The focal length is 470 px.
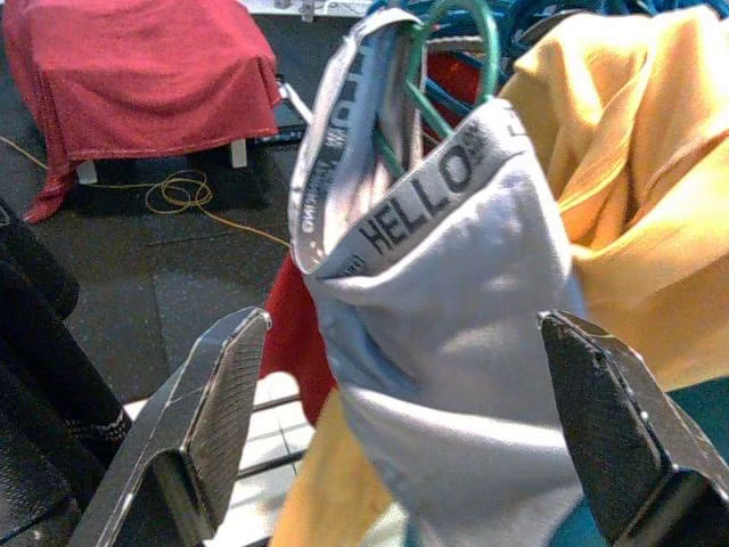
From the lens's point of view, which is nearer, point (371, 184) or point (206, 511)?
point (206, 511)

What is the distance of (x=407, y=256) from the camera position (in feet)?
0.652

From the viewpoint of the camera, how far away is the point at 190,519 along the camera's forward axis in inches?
2.87

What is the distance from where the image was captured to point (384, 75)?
0.262 meters

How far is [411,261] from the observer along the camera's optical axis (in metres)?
0.191

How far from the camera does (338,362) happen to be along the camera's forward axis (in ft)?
0.902

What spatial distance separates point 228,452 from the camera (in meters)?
0.082

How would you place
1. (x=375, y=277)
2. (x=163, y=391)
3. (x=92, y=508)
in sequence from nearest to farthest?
(x=92, y=508), (x=163, y=391), (x=375, y=277)

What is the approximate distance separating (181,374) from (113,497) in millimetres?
27

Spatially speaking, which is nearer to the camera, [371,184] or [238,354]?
[238,354]

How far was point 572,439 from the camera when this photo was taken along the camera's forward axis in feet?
0.305

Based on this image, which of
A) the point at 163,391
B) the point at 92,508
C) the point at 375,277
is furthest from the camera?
the point at 375,277

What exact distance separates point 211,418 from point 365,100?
9.03 inches

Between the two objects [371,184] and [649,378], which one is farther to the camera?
[371,184]

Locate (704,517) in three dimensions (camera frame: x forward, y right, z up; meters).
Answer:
(0.067, 0.048, -0.035)

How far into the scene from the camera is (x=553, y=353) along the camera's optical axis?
102 millimetres

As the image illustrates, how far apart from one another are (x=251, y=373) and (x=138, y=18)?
1.191m

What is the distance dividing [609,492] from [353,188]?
0.229 metres

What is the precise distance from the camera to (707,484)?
64 mm

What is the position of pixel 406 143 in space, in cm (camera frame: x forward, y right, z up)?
(27.4, 2.2, 7.7)

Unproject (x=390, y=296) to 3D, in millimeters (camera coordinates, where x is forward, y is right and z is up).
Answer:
(211, 10, -11)

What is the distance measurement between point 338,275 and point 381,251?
0.035m
